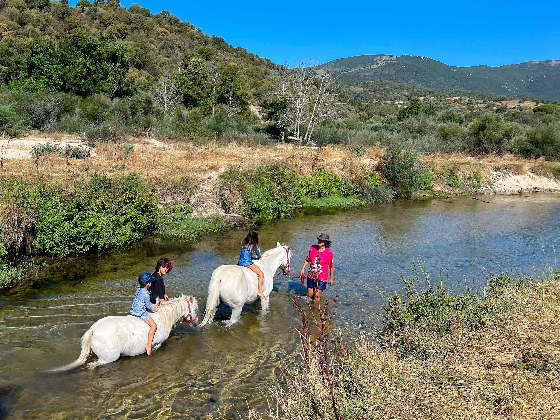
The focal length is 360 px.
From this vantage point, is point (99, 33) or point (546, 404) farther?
point (99, 33)

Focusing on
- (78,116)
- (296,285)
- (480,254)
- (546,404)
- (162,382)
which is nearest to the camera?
(546,404)

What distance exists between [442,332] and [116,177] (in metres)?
10.5

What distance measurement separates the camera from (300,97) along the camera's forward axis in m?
27.1

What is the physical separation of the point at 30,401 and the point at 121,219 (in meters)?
6.23

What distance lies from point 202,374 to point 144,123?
21.1 metres

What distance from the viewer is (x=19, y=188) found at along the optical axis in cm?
897

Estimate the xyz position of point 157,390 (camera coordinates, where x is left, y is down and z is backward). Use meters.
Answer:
(1.61, 2.36, -4.67)

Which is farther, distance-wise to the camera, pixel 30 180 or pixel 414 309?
pixel 30 180

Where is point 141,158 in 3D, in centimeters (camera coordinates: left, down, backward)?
(595, -223, -1539)

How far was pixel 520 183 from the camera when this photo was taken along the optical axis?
26.1 meters

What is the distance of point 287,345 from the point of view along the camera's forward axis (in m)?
5.94

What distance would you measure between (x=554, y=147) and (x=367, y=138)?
49.2ft

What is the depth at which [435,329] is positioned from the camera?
5.02 metres

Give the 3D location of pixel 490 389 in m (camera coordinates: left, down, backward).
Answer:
(-2.14, 1.82, -3.62)

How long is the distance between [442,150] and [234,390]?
2918 centimetres

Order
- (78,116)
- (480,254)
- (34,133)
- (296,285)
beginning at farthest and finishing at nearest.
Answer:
(78,116), (34,133), (480,254), (296,285)

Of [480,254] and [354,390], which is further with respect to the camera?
[480,254]

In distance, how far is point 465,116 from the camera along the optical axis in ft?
201

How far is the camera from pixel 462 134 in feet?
104

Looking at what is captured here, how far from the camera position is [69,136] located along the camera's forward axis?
1873 centimetres

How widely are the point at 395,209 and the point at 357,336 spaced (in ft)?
43.0

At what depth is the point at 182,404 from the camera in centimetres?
446
